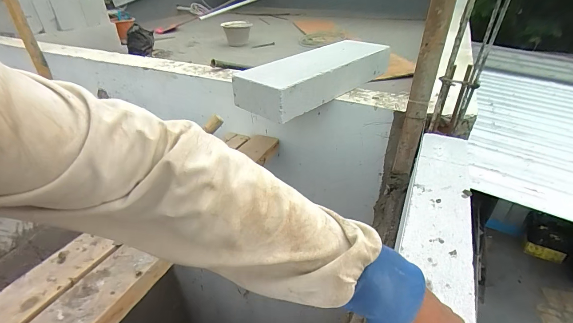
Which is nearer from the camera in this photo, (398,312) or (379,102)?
(398,312)

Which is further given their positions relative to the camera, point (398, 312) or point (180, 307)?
point (180, 307)

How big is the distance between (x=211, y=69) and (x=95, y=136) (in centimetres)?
103.1

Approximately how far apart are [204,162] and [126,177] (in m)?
0.056

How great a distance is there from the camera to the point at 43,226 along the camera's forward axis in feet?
4.097

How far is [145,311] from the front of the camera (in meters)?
1.889

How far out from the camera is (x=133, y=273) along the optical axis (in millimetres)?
613

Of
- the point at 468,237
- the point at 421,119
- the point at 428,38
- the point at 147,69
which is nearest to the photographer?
the point at 468,237

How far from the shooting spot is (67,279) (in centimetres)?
61.0

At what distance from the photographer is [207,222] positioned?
0.787 ft

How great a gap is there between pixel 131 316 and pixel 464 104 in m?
2.001

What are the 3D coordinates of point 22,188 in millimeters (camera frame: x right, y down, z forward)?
(-165, 17, 186)

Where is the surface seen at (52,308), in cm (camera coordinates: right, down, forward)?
(-43.2, 27.2, 55.1)

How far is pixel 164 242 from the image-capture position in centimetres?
27.5

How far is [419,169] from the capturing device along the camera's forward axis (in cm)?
62.0

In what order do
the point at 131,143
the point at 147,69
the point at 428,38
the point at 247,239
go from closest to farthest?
the point at 131,143 → the point at 247,239 → the point at 428,38 → the point at 147,69

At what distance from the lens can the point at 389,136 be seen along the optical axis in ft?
2.993

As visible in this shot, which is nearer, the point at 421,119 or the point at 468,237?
the point at 468,237

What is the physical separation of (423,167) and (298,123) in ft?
1.667

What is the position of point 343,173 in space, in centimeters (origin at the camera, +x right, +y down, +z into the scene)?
(20.0, 4.3, 105.4)

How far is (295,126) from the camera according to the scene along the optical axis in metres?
1.061

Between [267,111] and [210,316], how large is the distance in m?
2.010

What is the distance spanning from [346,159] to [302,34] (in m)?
1.872
